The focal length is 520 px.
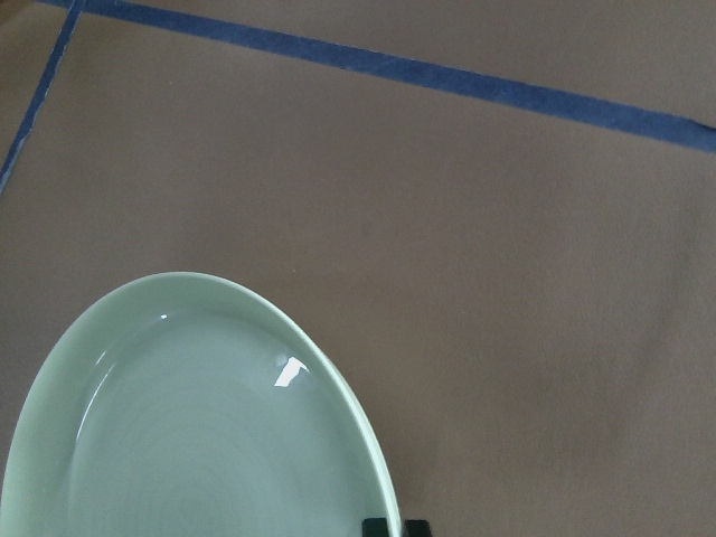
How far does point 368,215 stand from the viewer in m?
0.207

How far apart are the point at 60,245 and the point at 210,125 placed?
9.8 centimetres

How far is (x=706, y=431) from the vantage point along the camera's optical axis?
16.3 cm

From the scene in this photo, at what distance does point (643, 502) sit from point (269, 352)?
135 mm

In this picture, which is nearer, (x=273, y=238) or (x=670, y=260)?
(x=670, y=260)

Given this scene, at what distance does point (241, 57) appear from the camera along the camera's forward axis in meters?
0.238

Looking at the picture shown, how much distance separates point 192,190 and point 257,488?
13.1cm

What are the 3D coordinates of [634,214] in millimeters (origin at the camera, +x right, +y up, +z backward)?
(95, 20, -178)

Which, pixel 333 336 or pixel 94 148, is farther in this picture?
pixel 94 148

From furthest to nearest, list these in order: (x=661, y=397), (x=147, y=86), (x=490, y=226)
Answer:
(x=147, y=86)
(x=490, y=226)
(x=661, y=397)

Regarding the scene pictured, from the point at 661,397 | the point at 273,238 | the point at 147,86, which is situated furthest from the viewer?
the point at 147,86

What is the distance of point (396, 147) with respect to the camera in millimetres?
208

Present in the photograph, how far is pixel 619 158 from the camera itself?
0.183 m

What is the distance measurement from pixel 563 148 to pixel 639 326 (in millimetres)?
68

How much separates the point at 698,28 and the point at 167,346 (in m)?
0.232

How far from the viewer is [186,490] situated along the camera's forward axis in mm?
207

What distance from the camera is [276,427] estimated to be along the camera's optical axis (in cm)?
19.1

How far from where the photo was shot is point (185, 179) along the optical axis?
239 mm

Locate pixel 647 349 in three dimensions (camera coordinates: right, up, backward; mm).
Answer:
(95, -26, -171)

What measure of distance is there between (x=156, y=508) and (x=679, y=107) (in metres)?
0.249

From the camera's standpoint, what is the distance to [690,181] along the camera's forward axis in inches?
6.90

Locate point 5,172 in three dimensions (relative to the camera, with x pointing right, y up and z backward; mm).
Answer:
(-189, 53, -277)
